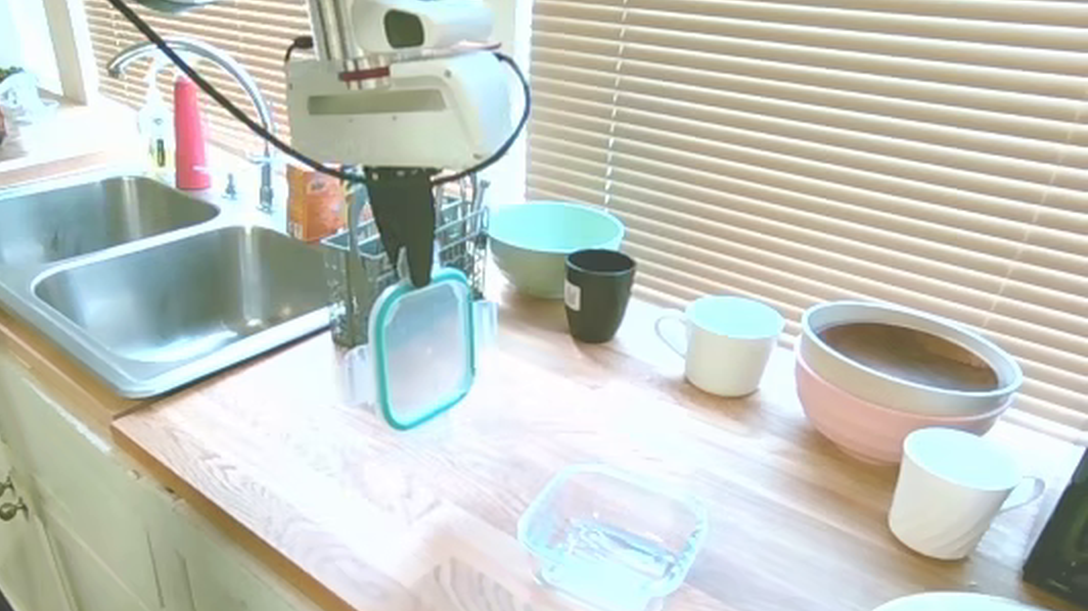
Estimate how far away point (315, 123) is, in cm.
62.7
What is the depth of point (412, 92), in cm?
55.4
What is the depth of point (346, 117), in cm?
60.2
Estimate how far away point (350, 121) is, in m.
0.601
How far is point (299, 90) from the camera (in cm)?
62.3
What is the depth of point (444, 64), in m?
0.513
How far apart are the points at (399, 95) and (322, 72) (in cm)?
7.6
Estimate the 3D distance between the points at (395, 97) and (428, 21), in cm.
7.3
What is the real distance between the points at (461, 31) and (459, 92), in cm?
3.7
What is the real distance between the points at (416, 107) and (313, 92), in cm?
10.7
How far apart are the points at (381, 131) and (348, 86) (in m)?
0.043
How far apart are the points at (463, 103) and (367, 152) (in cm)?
10.8
